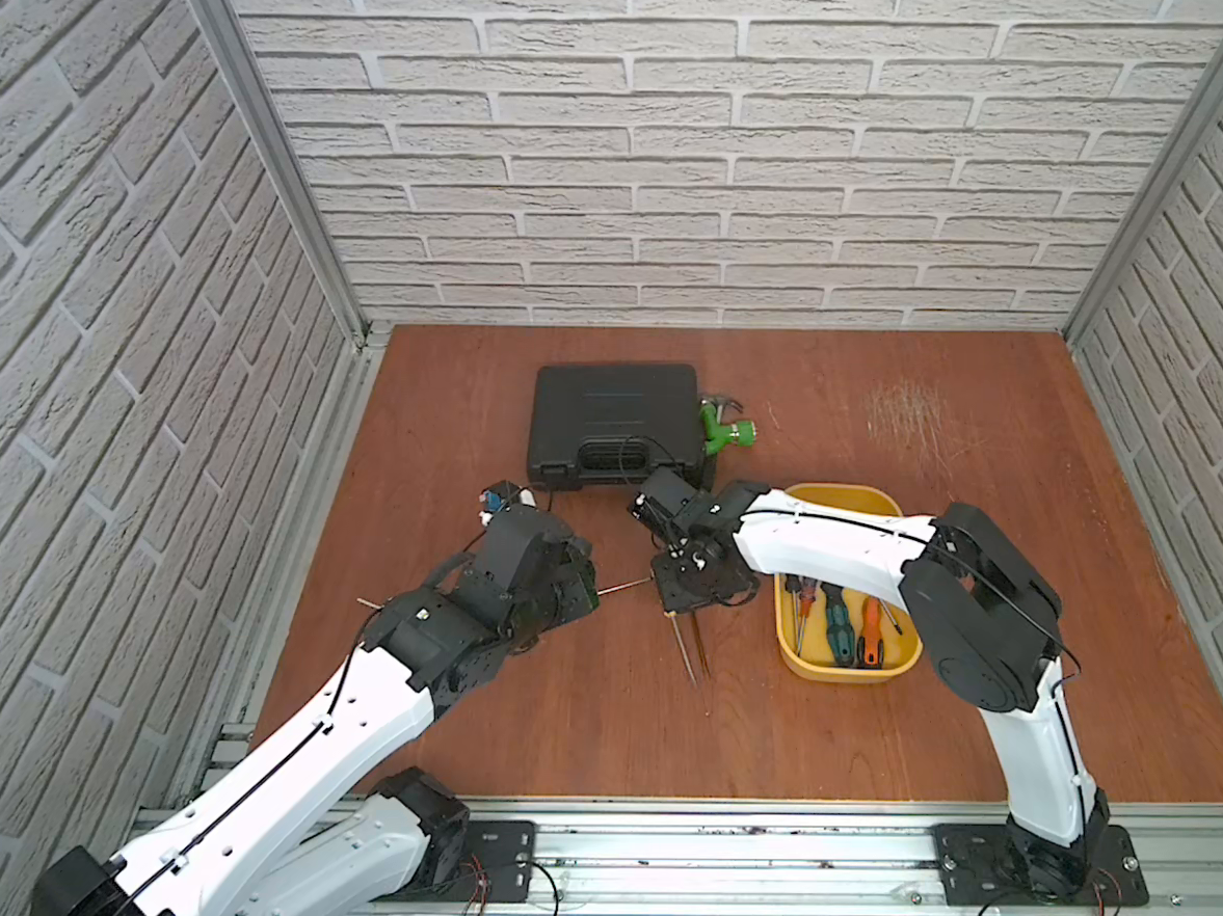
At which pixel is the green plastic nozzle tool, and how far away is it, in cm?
(742, 434), 106.3 cm
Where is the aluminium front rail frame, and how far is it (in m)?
(722, 886), 0.746 m
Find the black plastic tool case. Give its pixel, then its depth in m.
(596, 427), 1.023 m
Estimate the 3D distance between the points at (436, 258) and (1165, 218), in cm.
106.1
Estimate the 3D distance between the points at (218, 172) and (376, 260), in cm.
30.0
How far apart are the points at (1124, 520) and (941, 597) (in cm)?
65.0
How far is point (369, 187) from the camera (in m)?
1.06
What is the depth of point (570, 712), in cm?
85.4
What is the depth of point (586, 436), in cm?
102.2
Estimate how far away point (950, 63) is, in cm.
92.9
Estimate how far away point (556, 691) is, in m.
0.86
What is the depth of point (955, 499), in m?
1.03
